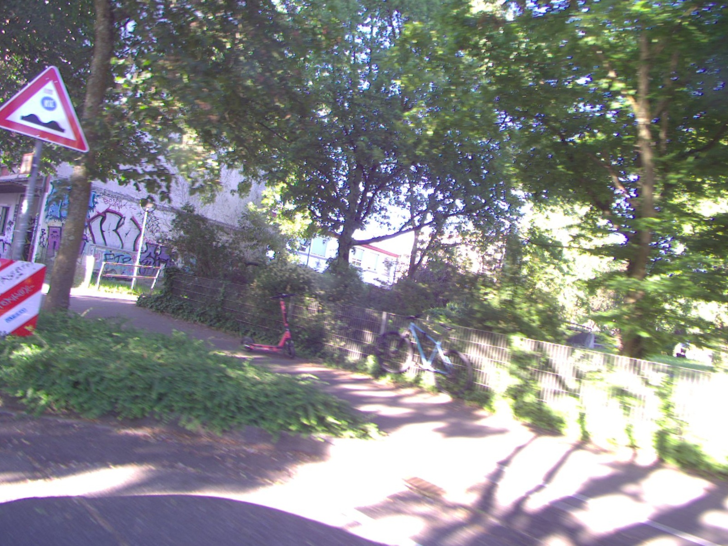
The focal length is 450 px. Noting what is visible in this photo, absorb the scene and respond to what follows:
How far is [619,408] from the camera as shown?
663 cm

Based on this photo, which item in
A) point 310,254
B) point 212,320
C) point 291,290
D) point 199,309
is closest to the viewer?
point 291,290

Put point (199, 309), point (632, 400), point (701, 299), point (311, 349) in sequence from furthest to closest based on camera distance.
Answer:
point (199, 309), point (311, 349), point (632, 400), point (701, 299)

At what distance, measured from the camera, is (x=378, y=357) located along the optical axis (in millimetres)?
8063

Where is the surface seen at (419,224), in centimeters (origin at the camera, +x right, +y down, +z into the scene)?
(228, -188, 1831)

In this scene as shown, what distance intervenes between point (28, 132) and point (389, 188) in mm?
11846

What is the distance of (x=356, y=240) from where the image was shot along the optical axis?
16.9 meters

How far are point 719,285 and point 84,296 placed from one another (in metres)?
16.1

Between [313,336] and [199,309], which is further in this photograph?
[199,309]

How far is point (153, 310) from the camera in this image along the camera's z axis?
12901 mm

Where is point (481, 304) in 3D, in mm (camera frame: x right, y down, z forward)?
(1997, 519, 7569)

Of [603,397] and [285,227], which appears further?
[285,227]

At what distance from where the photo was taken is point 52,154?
711 cm

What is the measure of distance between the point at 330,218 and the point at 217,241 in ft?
12.5

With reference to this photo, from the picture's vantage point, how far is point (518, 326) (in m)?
7.72

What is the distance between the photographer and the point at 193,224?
12.1 meters

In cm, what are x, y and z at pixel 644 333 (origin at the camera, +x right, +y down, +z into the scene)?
(433, 90, 680)

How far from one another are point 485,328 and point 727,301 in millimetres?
3498

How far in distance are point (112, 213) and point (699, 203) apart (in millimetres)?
22203

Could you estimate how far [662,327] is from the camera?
7.48 meters

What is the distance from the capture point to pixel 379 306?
390 inches

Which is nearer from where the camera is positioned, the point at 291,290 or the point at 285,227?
the point at 291,290

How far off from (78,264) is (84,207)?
0.77m
